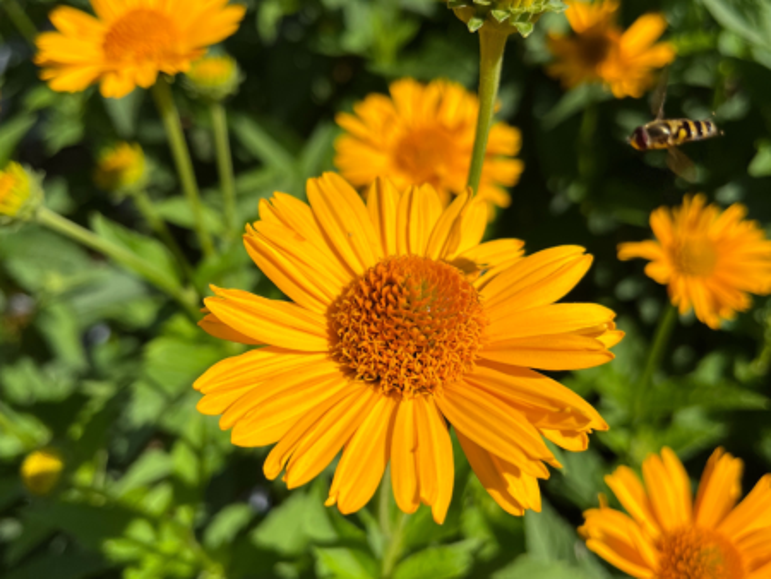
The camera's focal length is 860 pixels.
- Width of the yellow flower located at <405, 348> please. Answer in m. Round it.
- Around 0.06 m.
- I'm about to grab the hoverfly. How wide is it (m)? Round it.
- Around 0.02 m.
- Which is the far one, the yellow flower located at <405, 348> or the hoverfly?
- The hoverfly.
